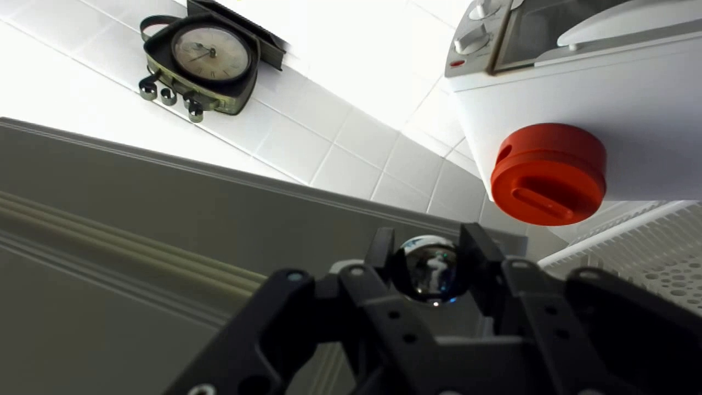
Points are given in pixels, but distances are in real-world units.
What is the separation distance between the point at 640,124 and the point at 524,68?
0.13 metres

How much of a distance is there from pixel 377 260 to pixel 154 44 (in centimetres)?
69.7

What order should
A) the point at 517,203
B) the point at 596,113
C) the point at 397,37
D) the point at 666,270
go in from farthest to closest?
1. the point at 666,270
2. the point at 397,37
3. the point at 517,203
4. the point at 596,113

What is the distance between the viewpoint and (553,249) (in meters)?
0.82

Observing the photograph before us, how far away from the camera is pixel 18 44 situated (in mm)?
645

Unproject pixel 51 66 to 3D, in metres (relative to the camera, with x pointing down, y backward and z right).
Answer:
(-0.215, -0.648, -0.486)

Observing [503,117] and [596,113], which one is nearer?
[596,113]

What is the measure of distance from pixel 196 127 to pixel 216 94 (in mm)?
69

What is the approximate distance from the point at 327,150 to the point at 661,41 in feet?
1.68

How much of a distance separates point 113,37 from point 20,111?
198 millimetres

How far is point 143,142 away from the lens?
0.65m

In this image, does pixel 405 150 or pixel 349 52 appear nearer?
pixel 349 52

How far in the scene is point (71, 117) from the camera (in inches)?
24.63

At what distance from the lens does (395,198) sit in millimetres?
753

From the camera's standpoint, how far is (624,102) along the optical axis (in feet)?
1.32

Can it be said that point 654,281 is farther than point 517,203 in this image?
Yes

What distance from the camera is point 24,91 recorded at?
24.39 inches

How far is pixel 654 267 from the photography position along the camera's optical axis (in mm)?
805

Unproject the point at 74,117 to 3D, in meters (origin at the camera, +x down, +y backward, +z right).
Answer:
(-0.129, -0.627, -0.434)

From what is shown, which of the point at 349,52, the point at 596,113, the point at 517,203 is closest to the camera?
the point at 596,113

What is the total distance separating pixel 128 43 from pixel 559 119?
703mm

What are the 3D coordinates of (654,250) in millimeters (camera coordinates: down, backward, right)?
(97, -768, 573)

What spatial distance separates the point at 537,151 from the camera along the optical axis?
1.404 ft
